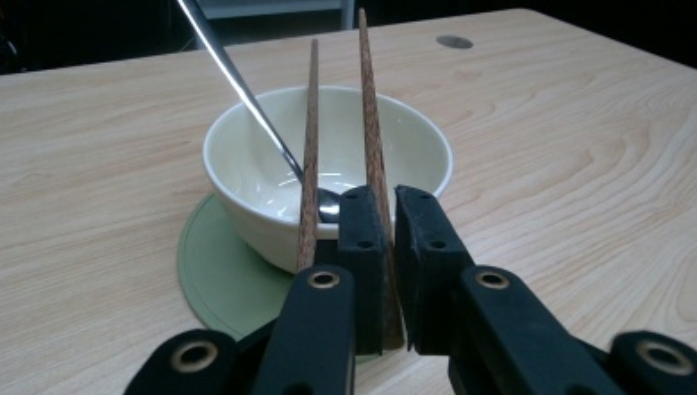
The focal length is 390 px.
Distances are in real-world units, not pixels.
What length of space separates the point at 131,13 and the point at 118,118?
4.655 feet

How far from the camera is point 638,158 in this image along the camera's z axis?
338 mm

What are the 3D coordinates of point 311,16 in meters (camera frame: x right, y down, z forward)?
(-0.187, -0.918, 1.969)

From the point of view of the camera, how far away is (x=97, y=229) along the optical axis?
22.8cm

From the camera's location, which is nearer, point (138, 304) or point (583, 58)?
point (138, 304)

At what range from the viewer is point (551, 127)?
1.199 ft

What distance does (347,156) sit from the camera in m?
0.249

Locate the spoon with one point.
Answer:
(235, 68)

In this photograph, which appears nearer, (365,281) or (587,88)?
(365,281)

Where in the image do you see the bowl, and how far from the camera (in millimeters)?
(235, 163), 210 millimeters

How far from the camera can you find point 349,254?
0.077m

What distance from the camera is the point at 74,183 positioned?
256 millimetres

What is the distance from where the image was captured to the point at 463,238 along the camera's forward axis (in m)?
0.247

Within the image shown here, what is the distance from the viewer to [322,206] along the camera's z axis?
0.209 metres

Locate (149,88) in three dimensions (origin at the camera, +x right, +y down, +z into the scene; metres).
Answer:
(-0.187, -0.102, 0.360)

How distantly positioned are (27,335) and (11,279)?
0.039 metres

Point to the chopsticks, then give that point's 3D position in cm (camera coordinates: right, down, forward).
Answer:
(370, 118), at (0.8, -2.9, 14.3)

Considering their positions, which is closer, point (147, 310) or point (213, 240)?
point (147, 310)

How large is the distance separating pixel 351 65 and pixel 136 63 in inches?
8.91

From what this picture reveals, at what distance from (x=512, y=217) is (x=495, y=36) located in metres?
0.388
